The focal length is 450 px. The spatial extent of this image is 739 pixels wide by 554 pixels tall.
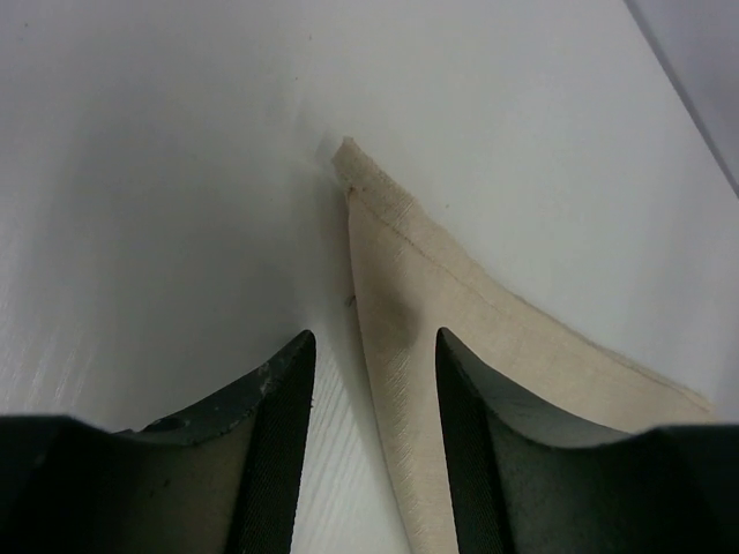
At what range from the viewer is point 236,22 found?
13.6 cm

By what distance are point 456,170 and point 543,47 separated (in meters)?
0.089

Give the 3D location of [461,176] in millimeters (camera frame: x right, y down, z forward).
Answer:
(38, -46, 200)

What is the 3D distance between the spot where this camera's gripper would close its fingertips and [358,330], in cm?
2.8

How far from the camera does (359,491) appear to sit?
0.608ft

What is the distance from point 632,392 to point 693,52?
0.244 metres

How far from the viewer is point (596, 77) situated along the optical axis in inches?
10.14

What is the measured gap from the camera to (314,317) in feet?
0.536

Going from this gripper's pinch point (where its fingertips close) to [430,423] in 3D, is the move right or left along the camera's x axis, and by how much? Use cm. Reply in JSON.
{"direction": "right", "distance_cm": 2.6}

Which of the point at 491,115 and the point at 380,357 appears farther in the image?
the point at 491,115

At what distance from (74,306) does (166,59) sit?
0.073 m

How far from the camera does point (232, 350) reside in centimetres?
14.7

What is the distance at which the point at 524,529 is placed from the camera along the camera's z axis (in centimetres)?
6.4

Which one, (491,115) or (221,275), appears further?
(491,115)

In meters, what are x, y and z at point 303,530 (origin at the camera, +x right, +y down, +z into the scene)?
(-0.028, 0.096, 0.172)

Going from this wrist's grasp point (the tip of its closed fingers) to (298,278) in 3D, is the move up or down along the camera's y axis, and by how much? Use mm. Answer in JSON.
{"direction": "up", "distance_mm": 19}

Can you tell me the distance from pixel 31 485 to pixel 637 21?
383 millimetres

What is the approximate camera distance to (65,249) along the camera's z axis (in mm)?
117

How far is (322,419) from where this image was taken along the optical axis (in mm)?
170

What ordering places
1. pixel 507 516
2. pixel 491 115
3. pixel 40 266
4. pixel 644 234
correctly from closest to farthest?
pixel 507 516
pixel 40 266
pixel 491 115
pixel 644 234

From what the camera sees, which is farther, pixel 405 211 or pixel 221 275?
pixel 405 211

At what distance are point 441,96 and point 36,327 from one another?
0.163 m

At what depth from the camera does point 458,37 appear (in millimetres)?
191

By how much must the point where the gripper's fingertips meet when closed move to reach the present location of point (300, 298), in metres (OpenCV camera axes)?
(-0.025, -0.012, 0.010)

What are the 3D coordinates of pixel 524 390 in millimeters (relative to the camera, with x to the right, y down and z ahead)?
(32, 24, 98)

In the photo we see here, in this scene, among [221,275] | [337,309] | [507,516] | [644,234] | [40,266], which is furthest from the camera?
[644,234]

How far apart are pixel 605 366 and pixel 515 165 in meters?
0.160
